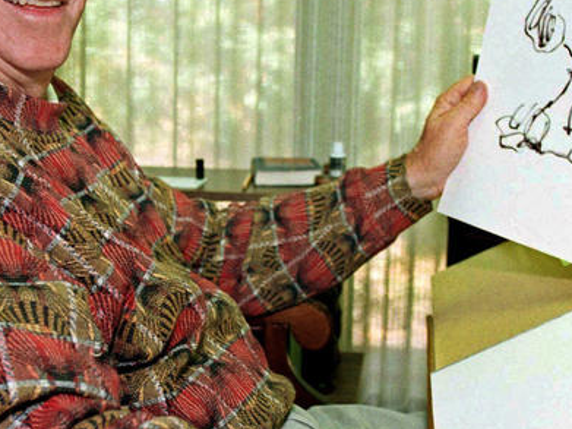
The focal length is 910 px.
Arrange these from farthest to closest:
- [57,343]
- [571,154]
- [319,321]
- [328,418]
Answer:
1. [319,321]
2. [328,418]
3. [571,154]
4. [57,343]

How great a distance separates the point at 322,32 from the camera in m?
2.73

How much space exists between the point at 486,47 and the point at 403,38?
5.55ft

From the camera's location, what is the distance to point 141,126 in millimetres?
2816

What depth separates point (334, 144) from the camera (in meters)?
2.60

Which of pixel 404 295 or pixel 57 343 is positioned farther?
pixel 404 295

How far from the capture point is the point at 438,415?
0.79m

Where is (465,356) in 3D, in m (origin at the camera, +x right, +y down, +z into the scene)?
(0.17, 0.14, 0.89)

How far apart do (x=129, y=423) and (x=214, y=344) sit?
0.39m

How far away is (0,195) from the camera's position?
86 centimetres

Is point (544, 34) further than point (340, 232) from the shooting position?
No

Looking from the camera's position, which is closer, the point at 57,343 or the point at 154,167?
the point at 57,343

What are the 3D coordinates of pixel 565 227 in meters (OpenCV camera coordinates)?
(0.29, 0.01, 0.95)

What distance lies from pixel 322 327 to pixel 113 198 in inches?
29.9

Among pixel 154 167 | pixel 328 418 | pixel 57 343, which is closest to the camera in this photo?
pixel 57 343

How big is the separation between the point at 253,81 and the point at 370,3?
42 centimetres

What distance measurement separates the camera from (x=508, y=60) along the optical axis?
1.05 m

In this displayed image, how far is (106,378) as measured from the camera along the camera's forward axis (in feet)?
2.53

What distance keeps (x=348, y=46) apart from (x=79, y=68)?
827 mm

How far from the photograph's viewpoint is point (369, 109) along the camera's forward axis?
2.78 metres

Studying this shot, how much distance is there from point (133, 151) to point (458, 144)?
1840 mm

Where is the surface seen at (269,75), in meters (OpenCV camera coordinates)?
(-0.05, -0.43, 2.78)

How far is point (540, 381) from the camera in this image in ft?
2.54
